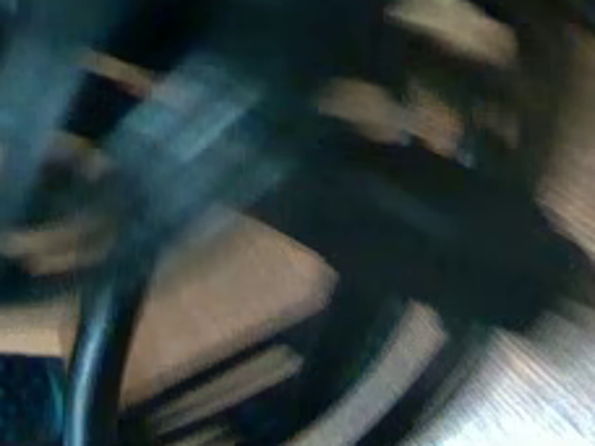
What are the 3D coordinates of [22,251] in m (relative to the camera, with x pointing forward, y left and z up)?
(0.091, 0.028, -0.003)

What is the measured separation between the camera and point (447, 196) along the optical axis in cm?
9.3

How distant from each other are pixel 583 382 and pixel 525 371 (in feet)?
0.078

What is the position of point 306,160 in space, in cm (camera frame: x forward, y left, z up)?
(8.7, -0.1, 0.6)

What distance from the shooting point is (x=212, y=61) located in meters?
0.086

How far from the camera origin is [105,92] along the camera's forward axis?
3.42 inches

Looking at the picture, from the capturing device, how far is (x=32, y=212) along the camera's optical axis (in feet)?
0.295

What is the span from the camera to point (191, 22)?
0.285 ft

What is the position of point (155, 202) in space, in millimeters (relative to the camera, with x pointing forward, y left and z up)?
(87, 14, 2)

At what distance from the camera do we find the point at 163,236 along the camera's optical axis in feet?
0.290

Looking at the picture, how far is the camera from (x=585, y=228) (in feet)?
0.750

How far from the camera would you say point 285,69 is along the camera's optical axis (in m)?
0.085

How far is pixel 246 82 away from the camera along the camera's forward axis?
0.085 meters
